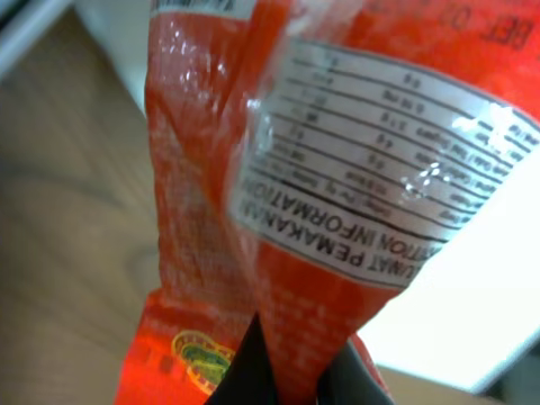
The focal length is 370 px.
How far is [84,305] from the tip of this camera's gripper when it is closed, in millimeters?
230

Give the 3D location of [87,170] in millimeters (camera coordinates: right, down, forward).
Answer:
(-125, -22, 256)

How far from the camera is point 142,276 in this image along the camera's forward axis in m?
0.320

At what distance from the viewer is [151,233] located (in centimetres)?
32.2

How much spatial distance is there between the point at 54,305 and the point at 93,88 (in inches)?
5.85

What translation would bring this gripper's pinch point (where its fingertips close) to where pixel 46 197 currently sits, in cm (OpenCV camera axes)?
(-14.4, -3.8, 13.9)

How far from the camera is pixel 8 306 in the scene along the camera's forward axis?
0.224m

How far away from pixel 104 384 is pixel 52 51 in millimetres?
251

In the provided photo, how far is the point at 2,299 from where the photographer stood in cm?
22.1

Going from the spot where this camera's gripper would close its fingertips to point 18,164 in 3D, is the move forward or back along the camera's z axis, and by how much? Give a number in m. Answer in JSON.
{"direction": "forward", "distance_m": 0.121}

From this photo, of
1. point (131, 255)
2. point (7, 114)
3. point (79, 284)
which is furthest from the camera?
point (131, 255)

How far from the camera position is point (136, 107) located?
0.284 metres

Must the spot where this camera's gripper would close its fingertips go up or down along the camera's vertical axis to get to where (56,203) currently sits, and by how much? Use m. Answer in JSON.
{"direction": "up", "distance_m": 0.034}

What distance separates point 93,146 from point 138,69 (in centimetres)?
6.8

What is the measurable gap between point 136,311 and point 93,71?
19.6 centimetres

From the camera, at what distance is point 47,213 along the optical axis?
23.6 cm

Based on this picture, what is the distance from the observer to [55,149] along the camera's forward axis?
23.3 centimetres

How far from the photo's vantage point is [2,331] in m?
0.224

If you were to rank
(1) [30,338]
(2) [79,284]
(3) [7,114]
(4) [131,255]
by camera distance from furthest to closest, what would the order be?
1. (4) [131,255]
2. (2) [79,284]
3. (1) [30,338]
4. (3) [7,114]

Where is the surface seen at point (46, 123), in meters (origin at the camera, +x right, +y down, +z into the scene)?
(-0.135, -0.048, 0.225)

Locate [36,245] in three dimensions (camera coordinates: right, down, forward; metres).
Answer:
(-0.145, 0.027, 0.233)

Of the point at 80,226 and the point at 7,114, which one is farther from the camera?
the point at 80,226

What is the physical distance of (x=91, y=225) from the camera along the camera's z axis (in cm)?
26.6

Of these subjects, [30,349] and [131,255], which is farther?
[131,255]

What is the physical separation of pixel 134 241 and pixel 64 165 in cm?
8.8

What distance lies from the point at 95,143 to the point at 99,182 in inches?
1.11
